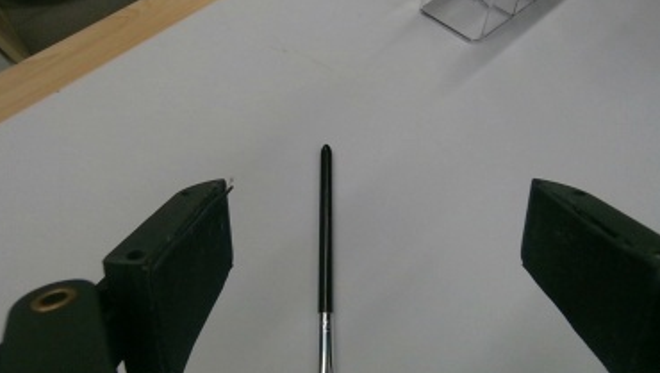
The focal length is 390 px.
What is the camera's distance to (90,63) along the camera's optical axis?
1.129ft

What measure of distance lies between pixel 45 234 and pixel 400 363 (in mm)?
220

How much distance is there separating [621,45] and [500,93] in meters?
0.098

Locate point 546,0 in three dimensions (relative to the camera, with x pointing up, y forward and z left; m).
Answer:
(0.144, 0.292, -0.168)

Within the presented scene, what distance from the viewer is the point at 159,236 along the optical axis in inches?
2.85

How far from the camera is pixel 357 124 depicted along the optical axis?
25.3cm

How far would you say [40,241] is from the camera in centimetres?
23.6

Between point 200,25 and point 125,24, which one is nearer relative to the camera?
point 200,25

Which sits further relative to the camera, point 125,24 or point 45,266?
point 125,24

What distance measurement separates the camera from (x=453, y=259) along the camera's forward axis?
20.2 centimetres

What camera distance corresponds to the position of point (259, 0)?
0.330m

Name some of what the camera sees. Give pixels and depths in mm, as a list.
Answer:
- pen (325, 232): 213 mm

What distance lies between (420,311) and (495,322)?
0.117ft

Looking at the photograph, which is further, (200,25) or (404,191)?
(200,25)

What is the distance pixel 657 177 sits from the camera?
21.1 centimetres

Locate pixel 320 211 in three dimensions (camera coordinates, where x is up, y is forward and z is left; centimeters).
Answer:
(-1.4, 22.1, 0.5)

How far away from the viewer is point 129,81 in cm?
29.7

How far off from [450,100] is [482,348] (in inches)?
6.00
